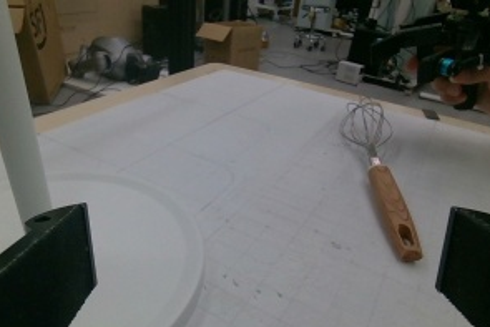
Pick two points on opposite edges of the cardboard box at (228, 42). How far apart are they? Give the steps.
Physical size ≈ 43.7 cm
Opposite edges: (204, 39), (260, 47)
Size in the image = sqrt((260 - 204)^2 + (47 - 39)^2) = 57 px
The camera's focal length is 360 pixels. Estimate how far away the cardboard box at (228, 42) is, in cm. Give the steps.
Distance = focal length * physical size / size in the image = 360 * 43.7 / 57 = 276.0 cm
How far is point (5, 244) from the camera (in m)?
0.241
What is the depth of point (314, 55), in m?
3.578
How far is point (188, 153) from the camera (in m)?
0.408
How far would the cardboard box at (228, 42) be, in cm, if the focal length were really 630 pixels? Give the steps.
Distance = focal length * physical size / size in the image = 630 * 43.7 / 57 = 483.0 cm
